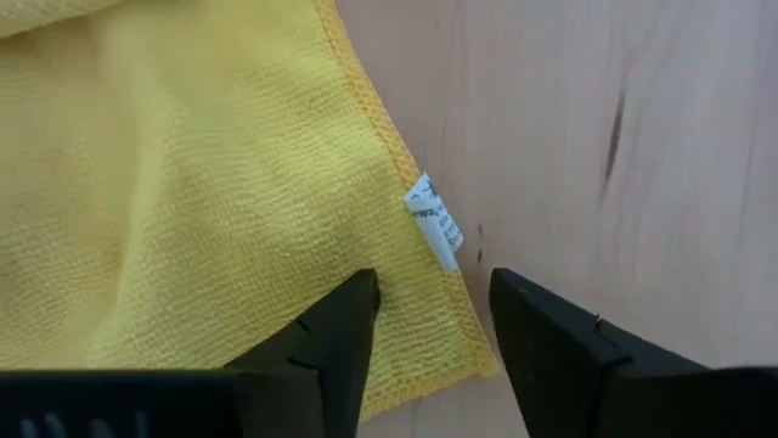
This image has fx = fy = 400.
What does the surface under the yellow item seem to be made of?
Light-coloured wood

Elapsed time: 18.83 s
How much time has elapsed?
The elapsed time is 18.83 s.

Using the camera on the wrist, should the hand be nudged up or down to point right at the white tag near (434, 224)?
Up, as the camera sees it.

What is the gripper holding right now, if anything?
Nothing, its jaws are open

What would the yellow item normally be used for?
Wiping and cleaning surfaces

